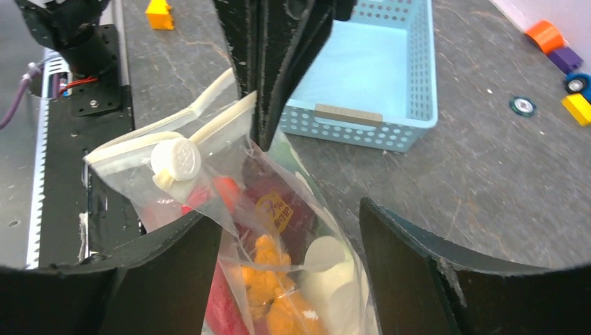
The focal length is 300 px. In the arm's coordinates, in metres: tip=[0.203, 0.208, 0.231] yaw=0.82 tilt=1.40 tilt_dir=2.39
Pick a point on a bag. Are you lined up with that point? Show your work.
Bag: at (187, 164)
Going straight down, the gripper lands at: (284, 278)
Offset right in the image ≈ -0.038 m
Offset up in the image ≈ -0.005 m, after correcting for the viewing angle (in raw pixels, the point is above the landing spot)
Image right, in the arm's axes = (cos(yaw), sin(yaw)) = (cos(0.82), sin(0.82)) = (0.682, 0.731)
Image up, in the arm's axes = (-sin(yaw), cos(yaw)) = (-0.731, 0.682)
Move = offset right * image right + offset up * image up = -0.038 * (0.682, 0.731) + (-0.005) * (-0.731, 0.682) = (-0.022, -0.031) m
Goal = tip + move = (0.203, 0.208) + (-0.022, -0.031) = (0.181, 0.177) m
Distance to move = sqrt((-0.022)^2 + (-0.031)^2) = 0.038 m
Lined up (within 0.02 m)? 0.038 >= 0.02, so no
